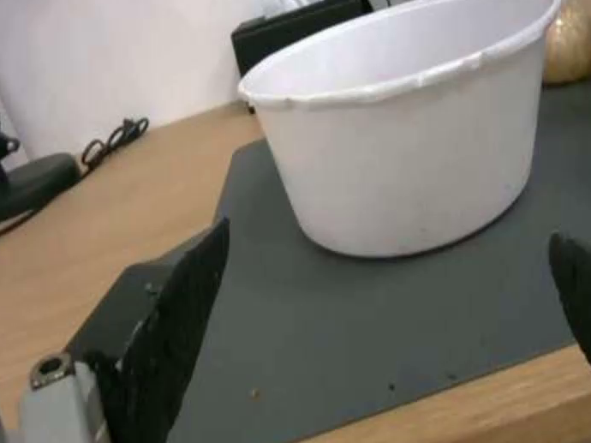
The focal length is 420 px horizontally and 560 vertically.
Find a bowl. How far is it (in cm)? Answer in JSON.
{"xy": [407, 158], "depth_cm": 22.9}
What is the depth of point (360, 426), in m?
0.190
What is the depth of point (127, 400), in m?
0.079
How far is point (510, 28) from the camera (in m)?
0.328
